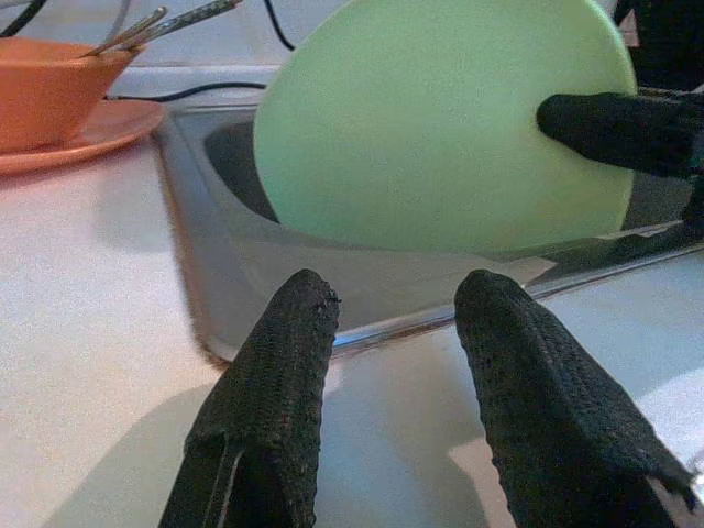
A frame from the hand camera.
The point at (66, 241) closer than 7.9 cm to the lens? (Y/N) N
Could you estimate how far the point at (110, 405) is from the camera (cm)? About 10.9 cm
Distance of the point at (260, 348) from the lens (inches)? About 2.8 in
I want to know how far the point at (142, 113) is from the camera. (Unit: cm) About 34.5 cm
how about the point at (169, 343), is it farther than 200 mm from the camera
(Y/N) N
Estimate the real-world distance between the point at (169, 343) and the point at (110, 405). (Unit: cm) About 2.4 cm
